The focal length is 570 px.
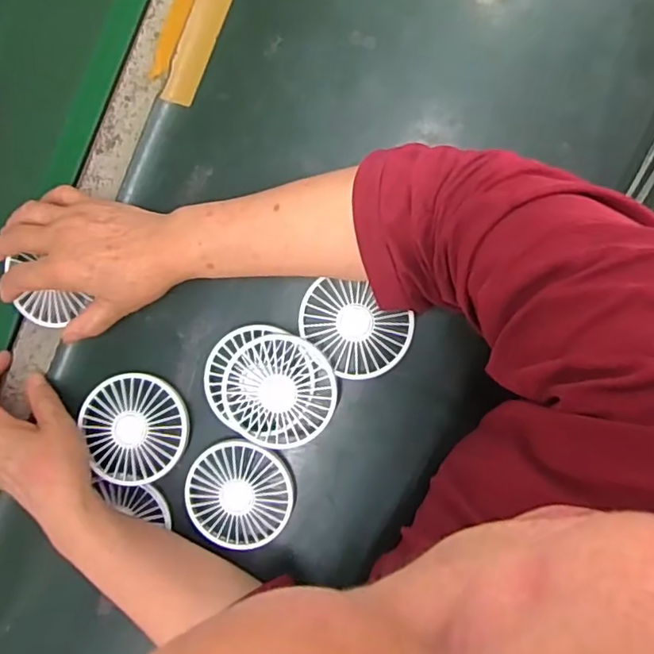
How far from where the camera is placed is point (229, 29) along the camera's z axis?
1.449ft

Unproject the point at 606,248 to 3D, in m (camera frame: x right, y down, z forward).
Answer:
(0.119, -0.033, 0.242)

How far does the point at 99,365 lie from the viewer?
463mm

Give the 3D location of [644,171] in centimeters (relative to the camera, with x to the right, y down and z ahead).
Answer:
(23.4, -11.5, 42.0)

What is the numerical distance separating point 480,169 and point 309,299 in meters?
0.165

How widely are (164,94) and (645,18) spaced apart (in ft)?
1.186

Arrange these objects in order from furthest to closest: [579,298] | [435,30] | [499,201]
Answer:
[435,30]
[499,201]
[579,298]

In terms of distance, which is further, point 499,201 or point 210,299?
point 210,299

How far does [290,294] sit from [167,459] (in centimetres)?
16.8

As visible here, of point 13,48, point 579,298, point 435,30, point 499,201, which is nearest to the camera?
point 579,298

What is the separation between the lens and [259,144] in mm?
450

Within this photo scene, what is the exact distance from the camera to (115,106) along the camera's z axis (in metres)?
0.456

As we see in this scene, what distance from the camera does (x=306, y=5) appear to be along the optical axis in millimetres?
434

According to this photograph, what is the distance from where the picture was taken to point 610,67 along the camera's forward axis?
1.372ft

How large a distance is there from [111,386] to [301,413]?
0.157 m

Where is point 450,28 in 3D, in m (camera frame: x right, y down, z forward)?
(0.092, -0.222, 0.425)

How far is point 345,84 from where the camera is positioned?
0.437 m

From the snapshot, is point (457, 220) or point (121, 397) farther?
point (121, 397)

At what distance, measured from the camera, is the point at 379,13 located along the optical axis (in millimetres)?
430

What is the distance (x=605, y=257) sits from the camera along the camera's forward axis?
0.238 metres

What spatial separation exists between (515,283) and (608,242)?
46mm

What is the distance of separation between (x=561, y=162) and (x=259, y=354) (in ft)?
0.882
